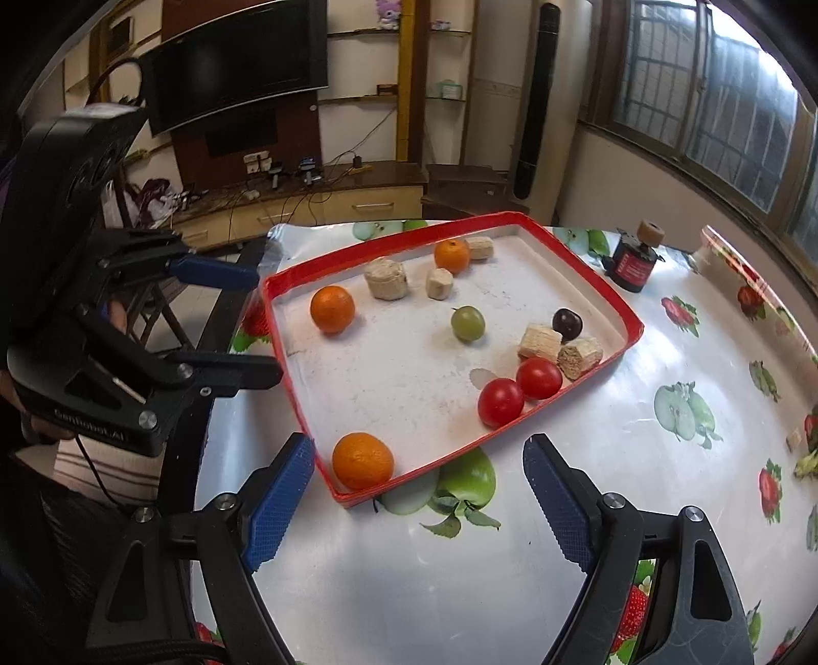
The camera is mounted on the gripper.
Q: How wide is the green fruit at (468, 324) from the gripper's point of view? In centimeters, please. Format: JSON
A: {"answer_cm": 2.6}
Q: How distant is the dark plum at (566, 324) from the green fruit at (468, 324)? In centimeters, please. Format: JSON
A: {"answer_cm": 8.8}
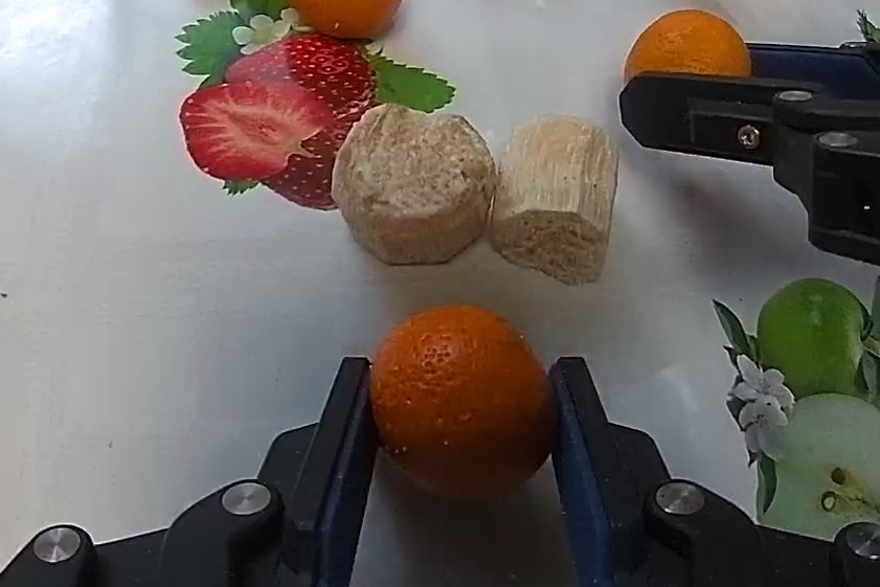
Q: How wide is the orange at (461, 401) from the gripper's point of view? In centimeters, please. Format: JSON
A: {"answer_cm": 3.0}
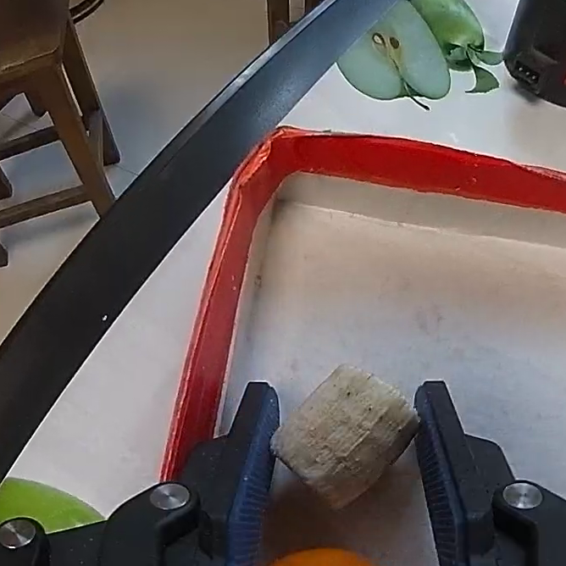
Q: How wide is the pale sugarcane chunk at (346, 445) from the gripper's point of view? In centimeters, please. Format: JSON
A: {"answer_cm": 2.9}
